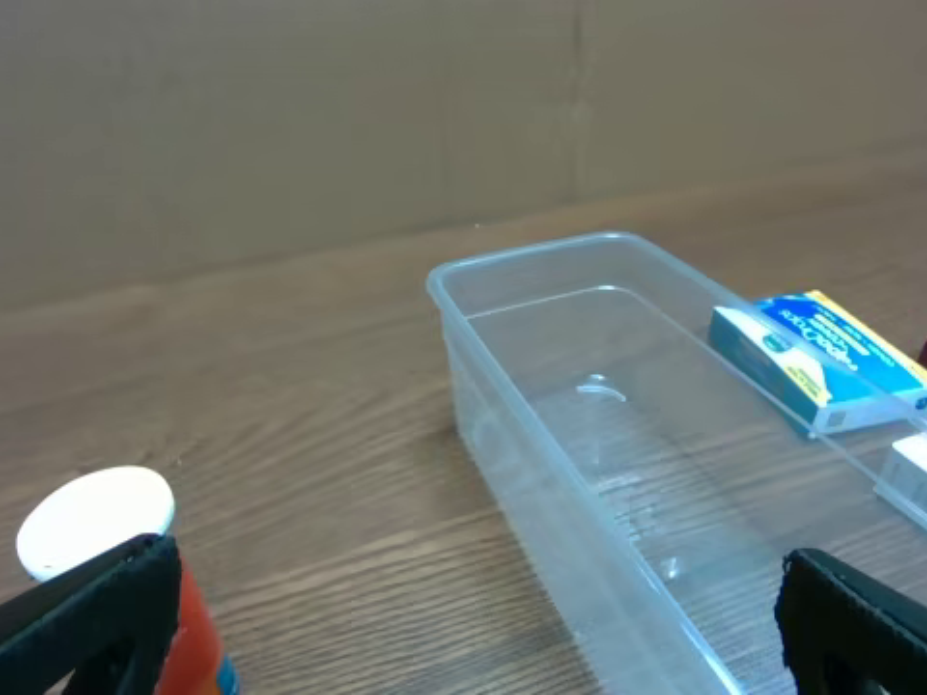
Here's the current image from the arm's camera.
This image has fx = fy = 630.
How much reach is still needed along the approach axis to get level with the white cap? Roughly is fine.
5 centimeters
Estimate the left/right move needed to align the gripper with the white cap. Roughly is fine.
Left by 9 centimeters
